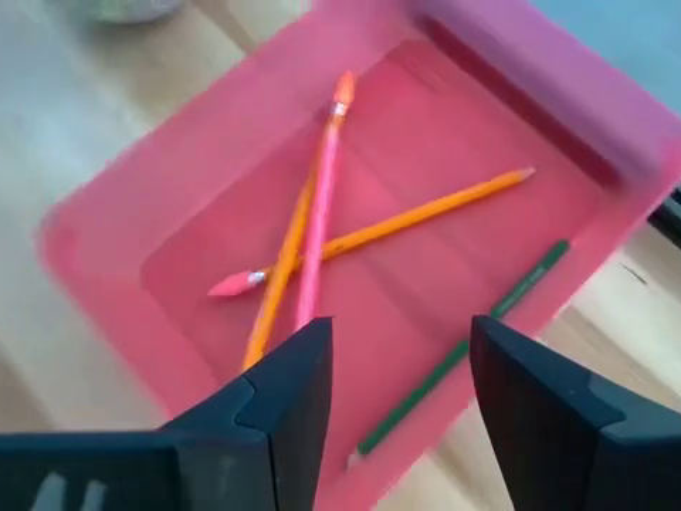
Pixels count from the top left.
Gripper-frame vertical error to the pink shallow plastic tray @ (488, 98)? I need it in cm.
5 up

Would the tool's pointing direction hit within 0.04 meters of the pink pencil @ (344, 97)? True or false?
false

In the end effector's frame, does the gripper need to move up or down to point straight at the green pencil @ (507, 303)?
down

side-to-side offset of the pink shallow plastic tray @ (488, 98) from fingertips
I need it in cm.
7 right

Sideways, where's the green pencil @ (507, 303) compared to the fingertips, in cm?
7 right

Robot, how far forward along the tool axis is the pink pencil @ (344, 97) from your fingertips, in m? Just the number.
0.20

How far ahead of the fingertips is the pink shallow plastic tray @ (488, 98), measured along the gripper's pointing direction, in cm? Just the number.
21

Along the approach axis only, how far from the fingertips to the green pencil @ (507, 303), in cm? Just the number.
13

